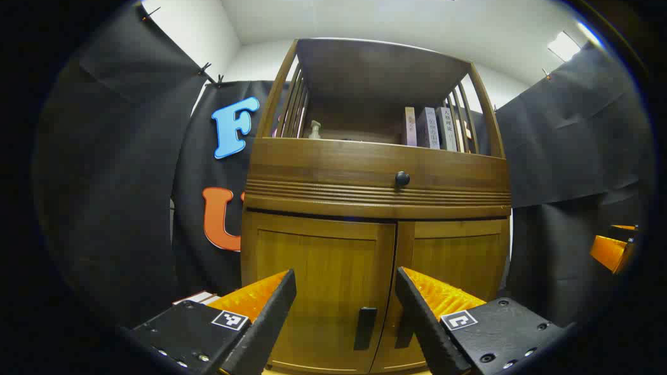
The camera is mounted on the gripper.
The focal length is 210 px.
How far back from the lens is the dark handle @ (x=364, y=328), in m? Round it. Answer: 0.29 m or so.
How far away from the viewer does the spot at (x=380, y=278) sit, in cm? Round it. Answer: 31 cm, roughly.
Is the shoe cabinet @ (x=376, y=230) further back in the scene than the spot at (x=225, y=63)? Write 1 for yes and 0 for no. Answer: 0
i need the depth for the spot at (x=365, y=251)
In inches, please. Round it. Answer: 12 in or so.
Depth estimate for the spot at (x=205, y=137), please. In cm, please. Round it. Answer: Maybe 76 cm.
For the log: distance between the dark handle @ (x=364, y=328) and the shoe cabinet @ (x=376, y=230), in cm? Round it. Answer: Just about 22 cm.
